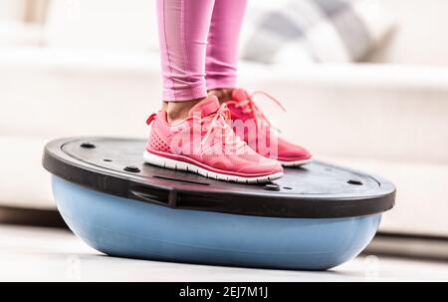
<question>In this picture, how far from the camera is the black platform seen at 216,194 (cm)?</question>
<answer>Close to 189.9 centimeters.</answer>
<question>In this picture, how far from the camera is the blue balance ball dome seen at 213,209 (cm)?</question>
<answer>Close to 190.6 centimeters.</answer>
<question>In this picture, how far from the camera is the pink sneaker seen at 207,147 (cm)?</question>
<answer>Close to 200.0 centimeters.</answer>
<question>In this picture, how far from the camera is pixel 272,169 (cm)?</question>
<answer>Close to 199.4 centimeters.</answer>
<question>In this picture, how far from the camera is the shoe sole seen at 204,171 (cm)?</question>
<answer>Close to 201.3 centimeters.</answer>
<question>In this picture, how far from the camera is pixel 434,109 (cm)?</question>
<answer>Close to 258.3 centimeters.</answer>
